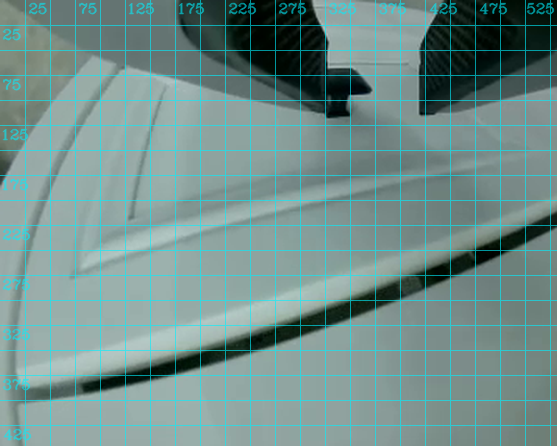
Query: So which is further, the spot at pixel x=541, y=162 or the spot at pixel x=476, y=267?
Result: The spot at pixel x=541, y=162.
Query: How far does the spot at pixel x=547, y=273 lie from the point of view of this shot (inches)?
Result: About 2.1 inches.
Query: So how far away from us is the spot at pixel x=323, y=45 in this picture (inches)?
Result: About 4.0 inches.
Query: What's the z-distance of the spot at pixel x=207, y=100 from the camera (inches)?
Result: About 5.8 inches.
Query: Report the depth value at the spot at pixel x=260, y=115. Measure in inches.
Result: About 5.2 inches.
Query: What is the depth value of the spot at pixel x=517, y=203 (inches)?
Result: About 2.9 inches.
